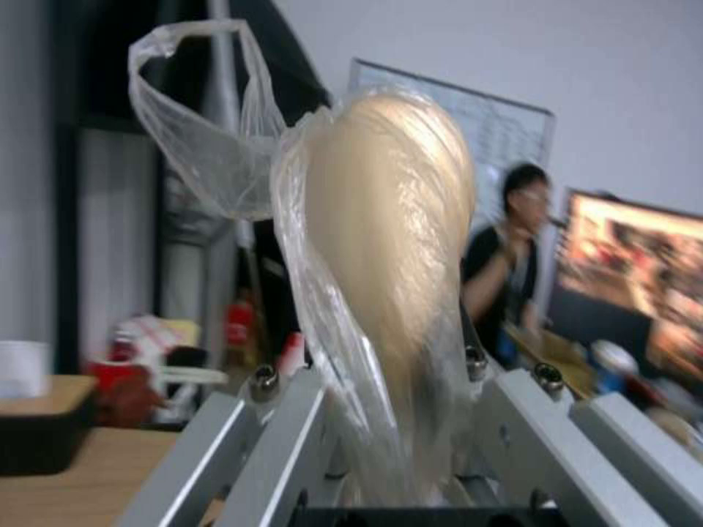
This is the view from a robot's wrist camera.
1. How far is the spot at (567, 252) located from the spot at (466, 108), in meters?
1.51 m
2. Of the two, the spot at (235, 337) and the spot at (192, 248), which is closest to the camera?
The spot at (192, 248)
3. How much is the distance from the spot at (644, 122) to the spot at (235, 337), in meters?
3.18 m
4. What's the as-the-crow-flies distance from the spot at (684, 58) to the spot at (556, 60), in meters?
0.95 m
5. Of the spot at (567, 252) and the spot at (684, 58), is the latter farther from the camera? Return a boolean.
True
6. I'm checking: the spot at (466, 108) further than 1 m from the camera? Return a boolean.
True
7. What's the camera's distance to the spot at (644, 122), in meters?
2.63 m
